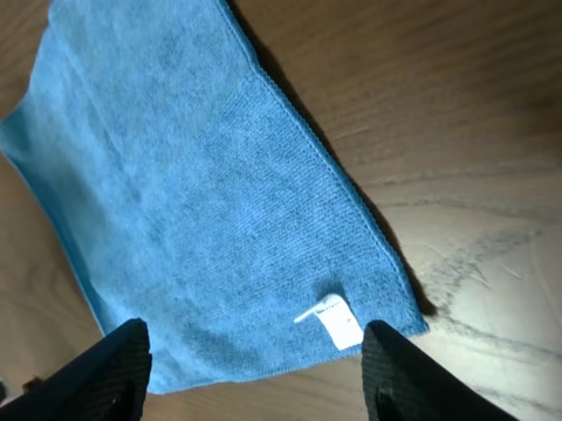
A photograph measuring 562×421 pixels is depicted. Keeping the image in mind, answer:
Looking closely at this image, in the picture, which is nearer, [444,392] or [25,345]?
[444,392]

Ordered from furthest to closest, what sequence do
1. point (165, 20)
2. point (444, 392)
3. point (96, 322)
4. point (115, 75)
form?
point (96, 322) → point (115, 75) → point (165, 20) → point (444, 392)

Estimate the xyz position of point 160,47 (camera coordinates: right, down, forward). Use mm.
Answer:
(-71, -96, 218)

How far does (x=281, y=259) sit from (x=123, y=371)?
13.0 cm

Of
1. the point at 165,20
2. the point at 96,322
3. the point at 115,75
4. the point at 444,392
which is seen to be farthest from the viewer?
the point at 96,322

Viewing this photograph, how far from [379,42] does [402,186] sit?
2.23 inches

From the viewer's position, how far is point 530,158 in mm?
129

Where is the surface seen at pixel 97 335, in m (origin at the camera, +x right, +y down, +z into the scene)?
(-0.194, 0.132, 0.389)

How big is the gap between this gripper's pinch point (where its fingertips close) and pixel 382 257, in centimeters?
8.9

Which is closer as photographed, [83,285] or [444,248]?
[444,248]

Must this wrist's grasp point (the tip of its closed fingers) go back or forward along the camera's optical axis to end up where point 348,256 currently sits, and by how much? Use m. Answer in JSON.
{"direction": "forward", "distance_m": 0.082}

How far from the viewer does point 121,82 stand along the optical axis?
0.819 ft

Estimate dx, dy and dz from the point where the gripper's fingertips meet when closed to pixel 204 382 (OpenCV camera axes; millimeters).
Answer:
(-49, 92, 179)

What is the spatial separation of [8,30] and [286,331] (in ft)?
1.253

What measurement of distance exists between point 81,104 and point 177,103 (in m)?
0.116

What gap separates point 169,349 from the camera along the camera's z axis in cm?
29.0

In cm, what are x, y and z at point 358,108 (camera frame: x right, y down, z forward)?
(3.2, -4.2, 16.0)

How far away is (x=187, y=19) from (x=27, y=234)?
0.392 m

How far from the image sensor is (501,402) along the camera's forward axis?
6.11 inches

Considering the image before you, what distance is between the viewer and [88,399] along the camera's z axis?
0.200 ft

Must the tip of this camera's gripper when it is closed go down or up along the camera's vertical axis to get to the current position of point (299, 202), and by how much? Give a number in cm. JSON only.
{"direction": "up", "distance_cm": 3.8}

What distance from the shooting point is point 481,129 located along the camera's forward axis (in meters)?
0.135

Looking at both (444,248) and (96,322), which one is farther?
(96,322)

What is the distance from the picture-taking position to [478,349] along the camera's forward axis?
15.5 centimetres

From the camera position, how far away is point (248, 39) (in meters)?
0.183

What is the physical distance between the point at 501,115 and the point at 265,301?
0.146 meters

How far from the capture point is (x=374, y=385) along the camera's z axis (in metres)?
0.088
